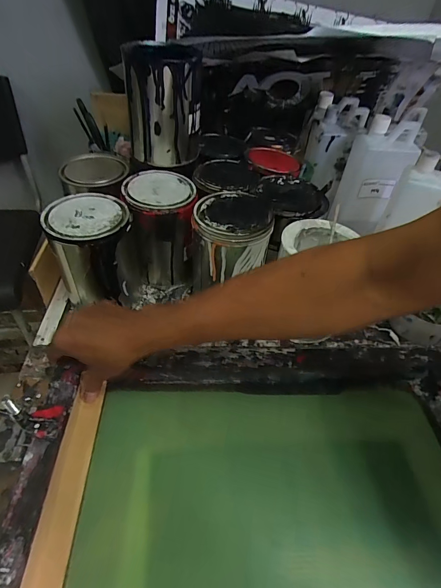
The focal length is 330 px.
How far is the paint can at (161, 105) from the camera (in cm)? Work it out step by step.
Edges: (162, 42), (162, 169)
Physical span ≈ 19.2 cm
Span in the image = 169 − 42 = 127 px
Depth = focal length × physical span ÷ span in the image = 330 × 19.2 ÷ 127 = 49.9 cm
